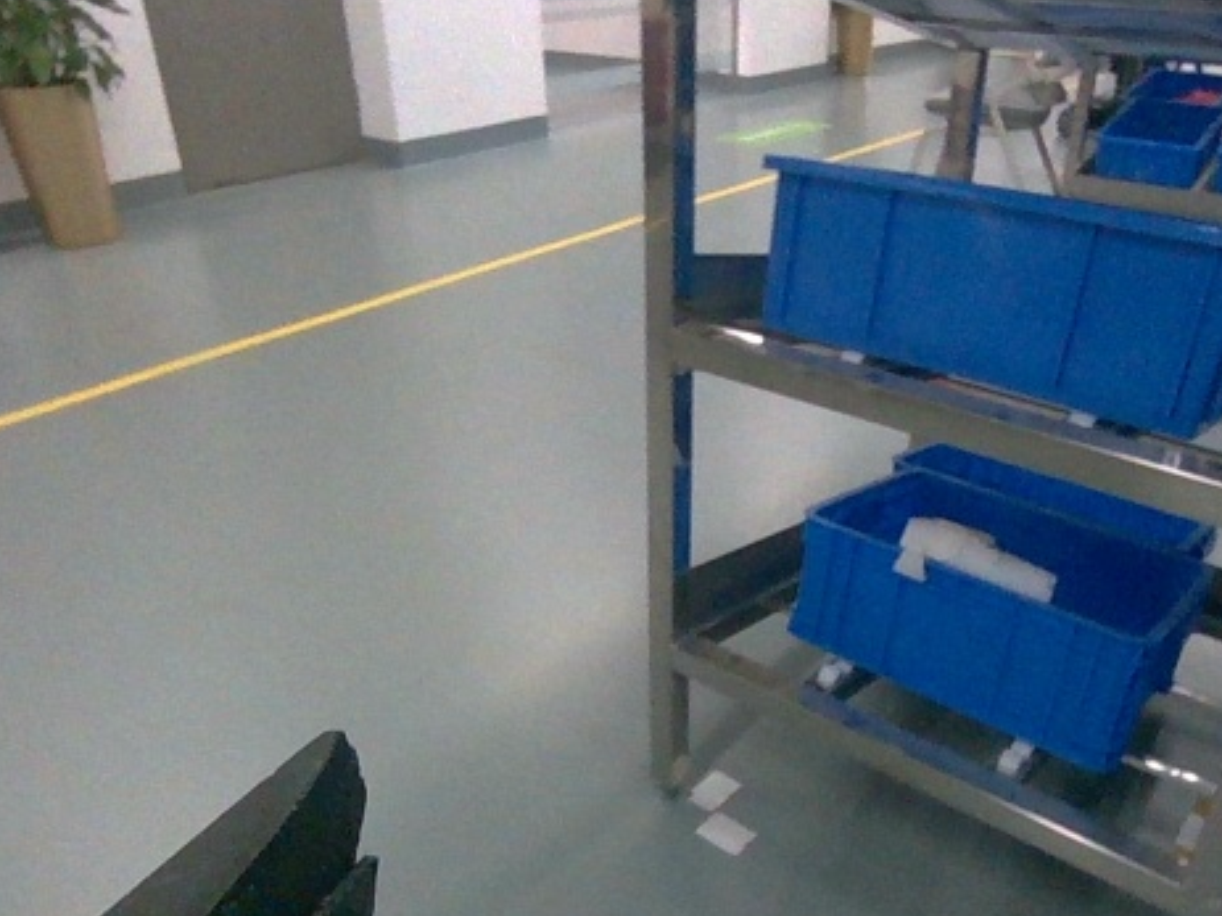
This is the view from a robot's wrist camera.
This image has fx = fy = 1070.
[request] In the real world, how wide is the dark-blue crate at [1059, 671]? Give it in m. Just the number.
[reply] 0.430
